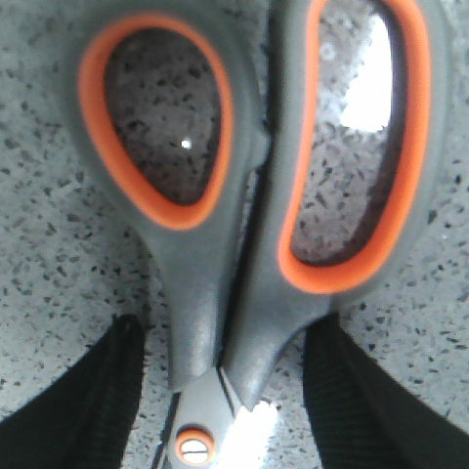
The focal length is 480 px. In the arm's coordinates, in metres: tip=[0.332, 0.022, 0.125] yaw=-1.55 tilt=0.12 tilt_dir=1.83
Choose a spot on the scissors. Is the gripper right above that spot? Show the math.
Scissors: at (271, 293)
Spot straight below the gripper: (226, 346)
Error right in the image ≈ 0.009 m
Error up in the image ≈ 0.015 m
Image right, in the arm's axes = (cos(yaw), sin(yaw)) = (cos(-1.55), sin(-1.55)) = (0.021, -1.000)
Image up, in the arm's axes = (-sin(yaw), cos(yaw)) = (1.000, 0.021)
Move = error right * image right + error up * image up = 0.009 * (0.021, -1.000) + 0.015 * (1.000, 0.021) = (0.015, -0.009) m
Target = tip + move = (0.332, 0.022) + (0.015, -0.009) = (0.347, 0.013) m
Distance to move = sqrt(0.015^2 + (-0.009)^2) = 0.017 m
Lined up (within 0.02 m)? 0.017 < 0.02, so yes
